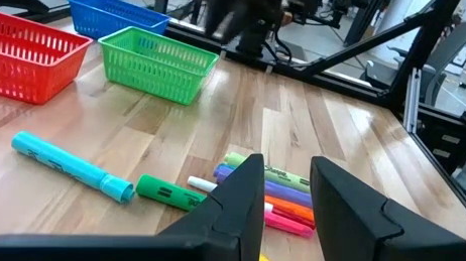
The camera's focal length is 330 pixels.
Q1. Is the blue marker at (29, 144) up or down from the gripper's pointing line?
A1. down

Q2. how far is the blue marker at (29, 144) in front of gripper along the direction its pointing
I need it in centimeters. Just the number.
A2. 17.5

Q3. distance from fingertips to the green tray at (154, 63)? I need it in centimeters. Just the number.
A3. 38.9

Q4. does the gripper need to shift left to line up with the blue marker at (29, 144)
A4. yes

